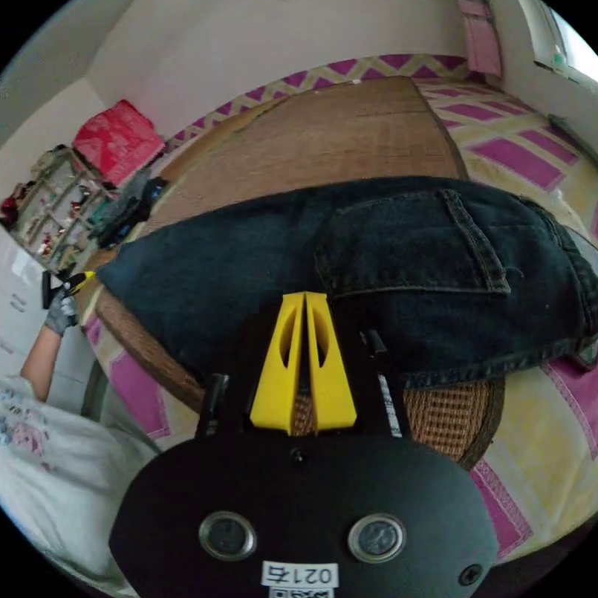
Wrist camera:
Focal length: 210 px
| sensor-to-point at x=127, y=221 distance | 81.1 cm |
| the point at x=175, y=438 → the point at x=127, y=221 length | 105.3 cm |
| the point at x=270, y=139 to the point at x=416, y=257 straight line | 86.6 cm |
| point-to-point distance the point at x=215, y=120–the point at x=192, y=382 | 324.6 cm |
